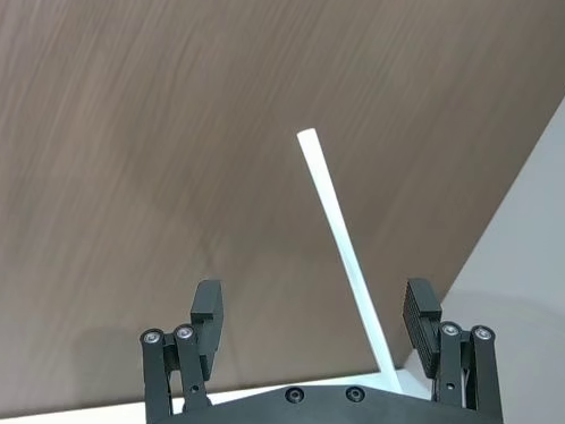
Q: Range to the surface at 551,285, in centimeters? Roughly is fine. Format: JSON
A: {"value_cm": 62}
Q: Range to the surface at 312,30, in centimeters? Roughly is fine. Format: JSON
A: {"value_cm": 39}
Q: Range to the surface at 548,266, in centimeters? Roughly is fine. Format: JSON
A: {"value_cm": 62}
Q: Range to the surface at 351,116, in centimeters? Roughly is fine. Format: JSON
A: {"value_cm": 46}
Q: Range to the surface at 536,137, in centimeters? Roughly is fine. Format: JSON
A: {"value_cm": 70}
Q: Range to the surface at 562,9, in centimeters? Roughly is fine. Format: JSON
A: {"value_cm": 57}
